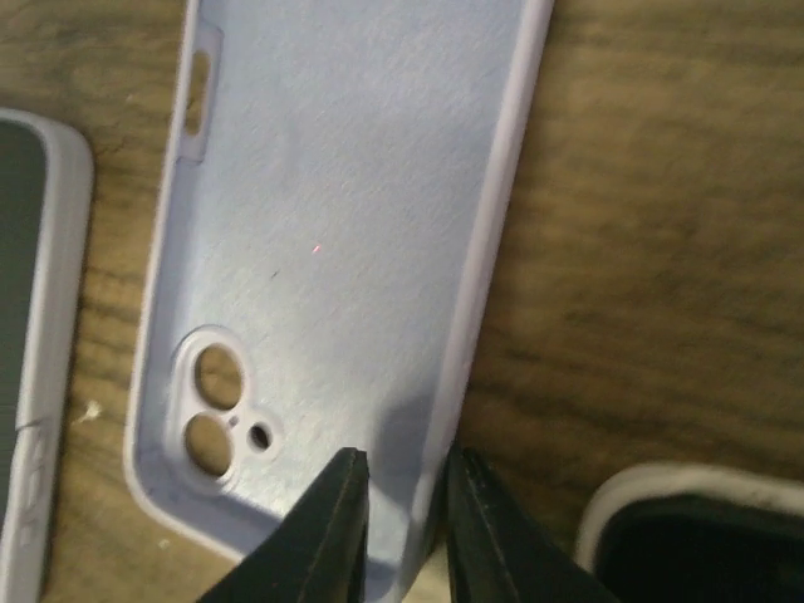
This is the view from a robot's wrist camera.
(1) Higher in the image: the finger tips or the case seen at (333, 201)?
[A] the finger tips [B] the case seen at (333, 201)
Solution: [B]
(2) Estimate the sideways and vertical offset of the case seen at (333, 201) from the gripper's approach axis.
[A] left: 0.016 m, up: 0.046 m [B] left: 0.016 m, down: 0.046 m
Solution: [A]
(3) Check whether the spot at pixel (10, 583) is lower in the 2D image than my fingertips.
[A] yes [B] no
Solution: [A]
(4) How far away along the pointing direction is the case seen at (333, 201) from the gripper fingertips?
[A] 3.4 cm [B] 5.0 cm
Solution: [A]
